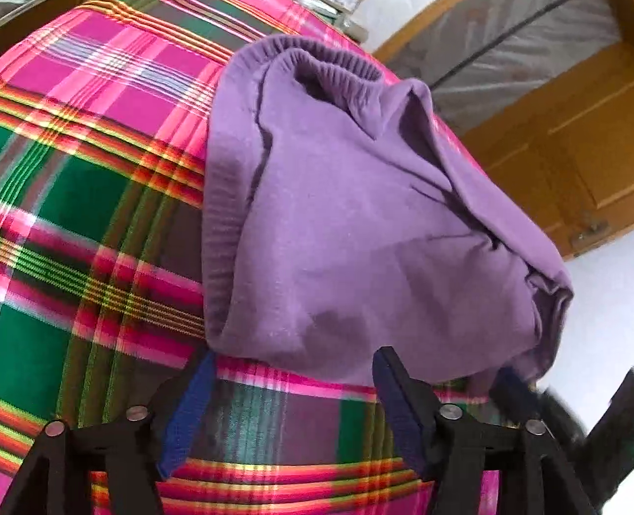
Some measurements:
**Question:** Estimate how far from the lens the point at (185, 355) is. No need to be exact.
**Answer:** 0.12 meters.

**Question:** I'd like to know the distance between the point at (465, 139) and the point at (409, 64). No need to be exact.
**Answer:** 0.56 meters.

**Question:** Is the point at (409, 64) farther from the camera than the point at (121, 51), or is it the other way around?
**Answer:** The point at (409, 64).

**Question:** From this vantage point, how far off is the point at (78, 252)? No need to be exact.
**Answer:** 0.10 meters.

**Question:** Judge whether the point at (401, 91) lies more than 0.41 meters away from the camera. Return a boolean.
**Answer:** False

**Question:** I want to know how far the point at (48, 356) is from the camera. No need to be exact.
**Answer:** 0.08 meters.

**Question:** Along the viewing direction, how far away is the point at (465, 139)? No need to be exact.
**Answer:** 1.55 meters.

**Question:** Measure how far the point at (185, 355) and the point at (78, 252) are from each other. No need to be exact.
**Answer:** 0.07 meters.

